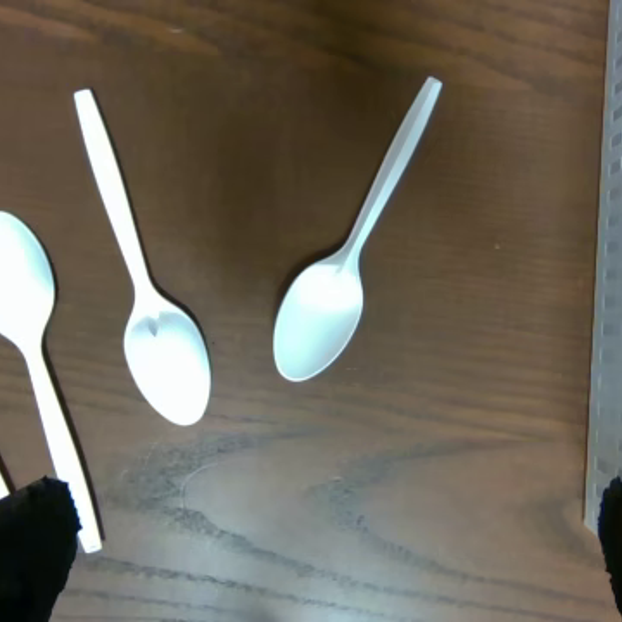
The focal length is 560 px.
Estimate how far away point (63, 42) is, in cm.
27.3
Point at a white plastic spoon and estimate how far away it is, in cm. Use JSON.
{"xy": [165, 344], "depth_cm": 27.3}
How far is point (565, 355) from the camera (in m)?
0.293
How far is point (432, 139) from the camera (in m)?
0.288
